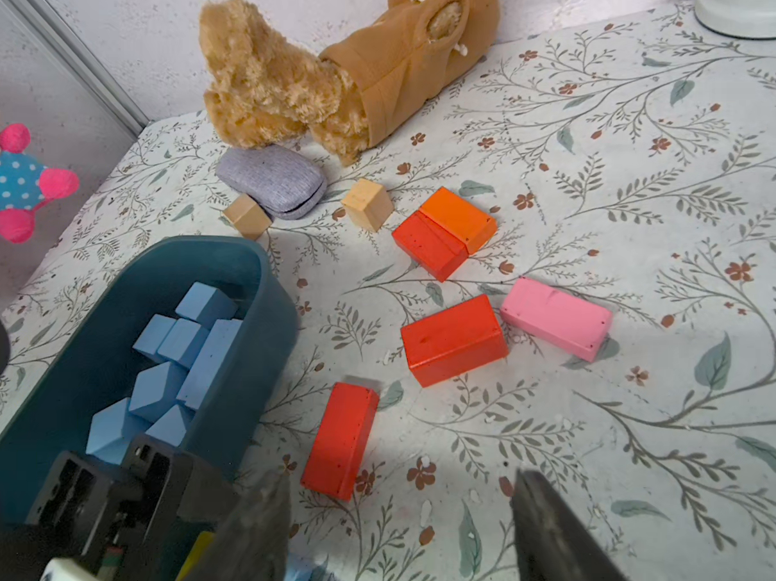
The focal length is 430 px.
how far is the light blue brick seen at (160,382) off the gripper centerline, left or right? I need it in inches. Round it. Leave out the unit. Positive means left. -> 7
left or right for the dark teal tray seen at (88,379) -> left
Is the fingertip distance to the grey pouch seen at (267,173) shorter than 10 inches? Return a boolean. -> False
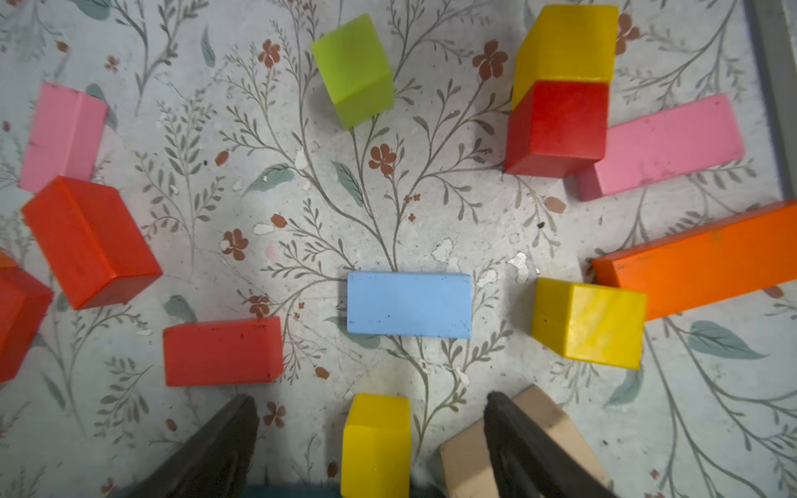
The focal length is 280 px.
left or right for the green block seen at (350,54) -> left
Is the fingertip distance to the tan cube shorter than 1 inch? Return a boolean. -> False
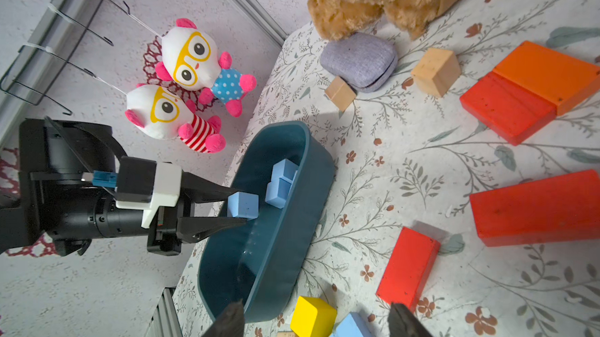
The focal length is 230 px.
left or right for the light blue building block seen at (241,202) -> left
Is the fingertip distance to the dark teal tray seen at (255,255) shorter than 5.8 inches? Return a boolean. -> False
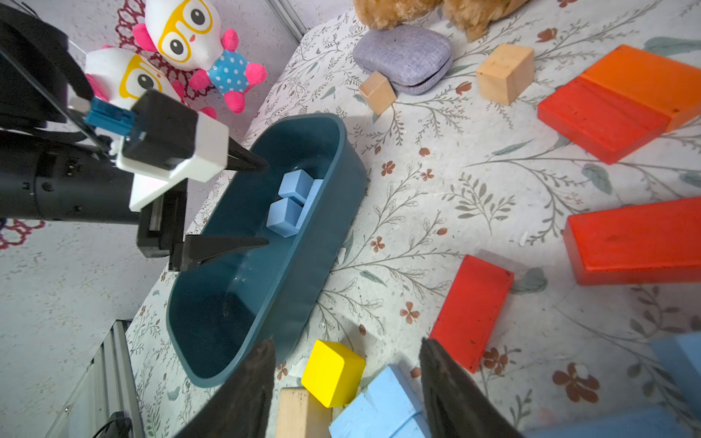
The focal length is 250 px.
left or right for the light blue building block seen at (283,213) -> left
